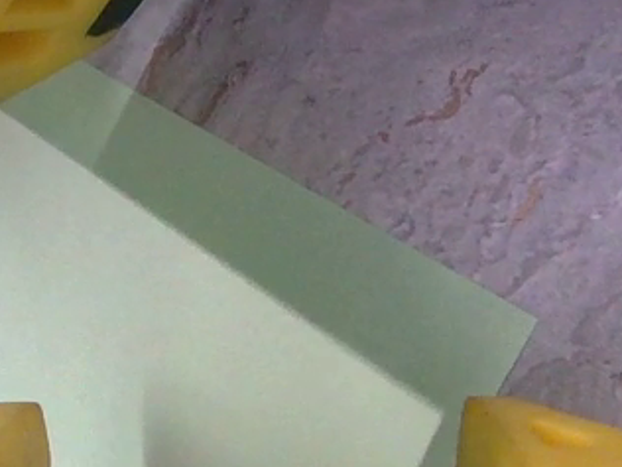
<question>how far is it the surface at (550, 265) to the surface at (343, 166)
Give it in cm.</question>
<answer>I get 3.7 cm.</answer>
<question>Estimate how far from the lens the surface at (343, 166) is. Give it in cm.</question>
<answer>About 13.6 cm from the camera.</answer>
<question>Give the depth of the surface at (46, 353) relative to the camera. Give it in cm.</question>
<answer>It's roughly 10.4 cm from the lens.</answer>
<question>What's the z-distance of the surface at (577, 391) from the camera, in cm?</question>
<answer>Approximately 12.0 cm.</answer>
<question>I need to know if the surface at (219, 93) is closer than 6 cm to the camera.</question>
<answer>No</answer>
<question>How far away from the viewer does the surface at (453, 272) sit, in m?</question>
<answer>Maybe 0.128 m.</answer>
